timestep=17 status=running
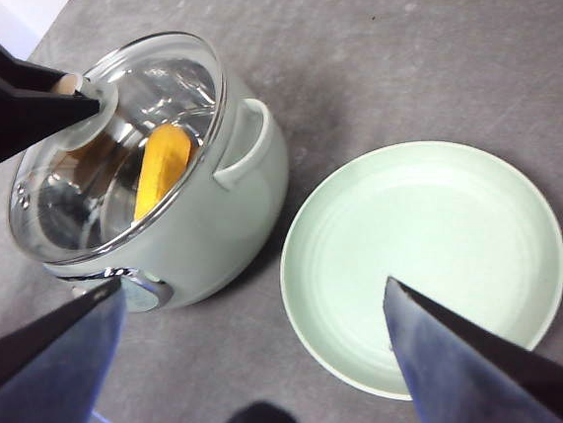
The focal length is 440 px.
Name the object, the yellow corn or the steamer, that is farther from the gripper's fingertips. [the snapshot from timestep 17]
the yellow corn

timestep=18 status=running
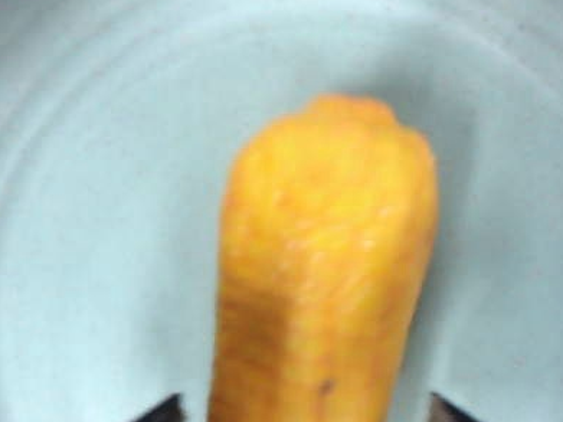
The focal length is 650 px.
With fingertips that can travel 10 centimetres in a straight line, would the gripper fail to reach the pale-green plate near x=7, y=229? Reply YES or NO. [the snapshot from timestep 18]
NO

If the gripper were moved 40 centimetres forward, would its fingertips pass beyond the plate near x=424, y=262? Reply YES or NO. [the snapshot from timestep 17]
YES

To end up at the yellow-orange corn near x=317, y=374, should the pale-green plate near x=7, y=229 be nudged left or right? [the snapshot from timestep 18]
right

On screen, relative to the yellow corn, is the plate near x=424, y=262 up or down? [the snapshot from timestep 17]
down

